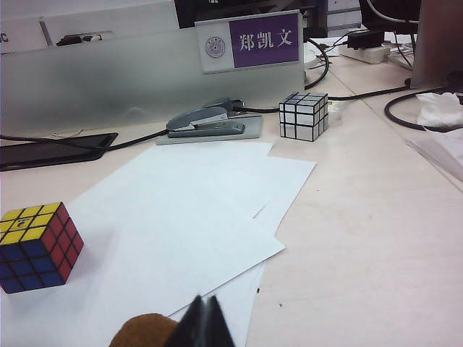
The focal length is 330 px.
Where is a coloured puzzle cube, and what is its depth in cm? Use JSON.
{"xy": [40, 241], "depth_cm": 28.7}
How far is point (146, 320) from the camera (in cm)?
21.2
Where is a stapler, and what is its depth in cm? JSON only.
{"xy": [210, 121], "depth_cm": 55.6}
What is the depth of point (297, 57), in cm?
60.0
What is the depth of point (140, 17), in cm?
69.2
